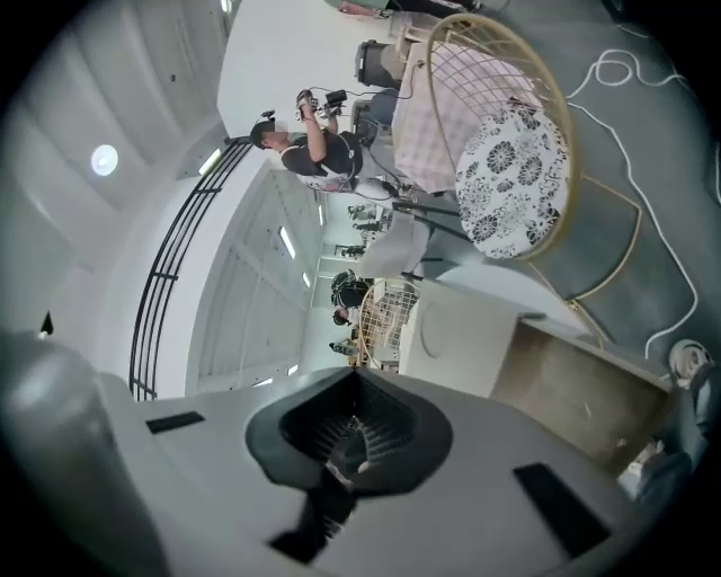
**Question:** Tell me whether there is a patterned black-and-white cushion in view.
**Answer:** Yes, there is.

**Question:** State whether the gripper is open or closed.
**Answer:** It's hard to tell from this view whether the gripper is open or closed.

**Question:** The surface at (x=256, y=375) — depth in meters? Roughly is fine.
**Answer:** Approximately 3.1 m

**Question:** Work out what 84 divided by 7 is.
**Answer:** 84 divided by 7 is 12.

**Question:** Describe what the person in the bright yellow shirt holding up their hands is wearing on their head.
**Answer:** The shirt is black, not yellow; they're wearing a dark cap.

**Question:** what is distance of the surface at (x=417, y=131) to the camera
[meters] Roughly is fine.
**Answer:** Approximately 0.6 m

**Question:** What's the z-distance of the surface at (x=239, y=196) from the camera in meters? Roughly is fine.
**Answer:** Approximately 1.9 m

